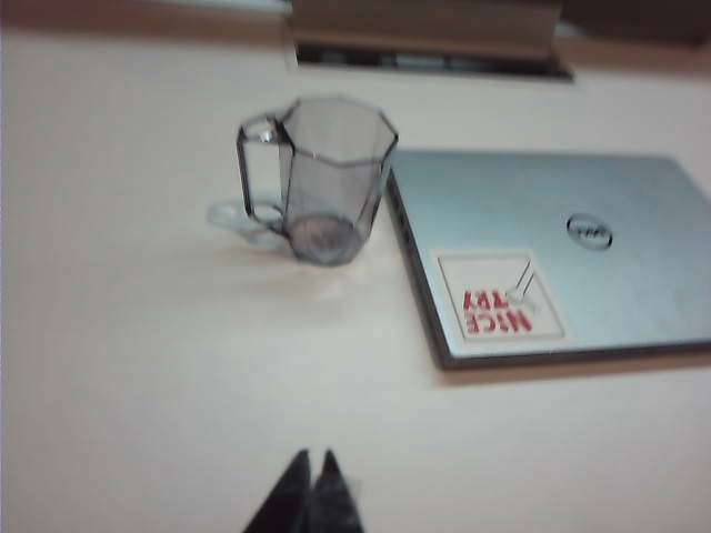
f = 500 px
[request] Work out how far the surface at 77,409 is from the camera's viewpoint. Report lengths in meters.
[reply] 0.295 m.
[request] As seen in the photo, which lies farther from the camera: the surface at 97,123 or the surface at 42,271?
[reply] The surface at 97,123.
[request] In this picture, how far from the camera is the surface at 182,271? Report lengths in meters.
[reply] 0.372 m.
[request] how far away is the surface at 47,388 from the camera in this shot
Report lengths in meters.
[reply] 0.300 m.
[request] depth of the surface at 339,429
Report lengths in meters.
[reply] 0.310 m.
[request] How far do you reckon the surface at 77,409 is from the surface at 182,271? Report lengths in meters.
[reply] 0.116 m.
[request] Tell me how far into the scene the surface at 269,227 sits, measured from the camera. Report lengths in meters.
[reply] 0.414 m.
